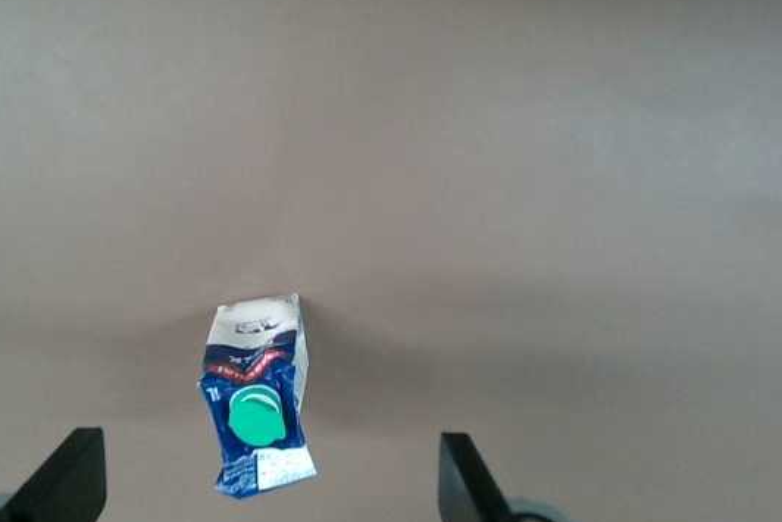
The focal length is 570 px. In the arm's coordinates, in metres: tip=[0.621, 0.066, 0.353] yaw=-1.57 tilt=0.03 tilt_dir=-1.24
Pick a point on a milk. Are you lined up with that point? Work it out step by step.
Milk: pixel (257, 399)
Going straight down, the gripper lands at: (290, 262)
Offset right in the picture ≈ -0.018 m
Offset up in the picture ≈ -0.053 m
Picture right, in the arm's axes = (cos(yaw), sin(yaw)) = (cos(-1.57), sin(-1.57)) = (0.001, -1.000)
Picture up, in the arm's axes = (-sin(yaw), cos(yaw)) = (1.000, 0.001)
Move = offset right · picture right + offset up · picture up = -0.018 · (0.001, -1.000) + (-0.053) · (1.000, 0.001) = (-0.053, 0.018) m
New position = tip + move = (0.621, 0.066) + (-0.053, 0.018) = (0.568, 0.084) m
Distance to move = √((-0.053)² + 0.018²) = 0.056 m
Lined up (within 0.02 m)? 0.056 ≥ 0.02, so no
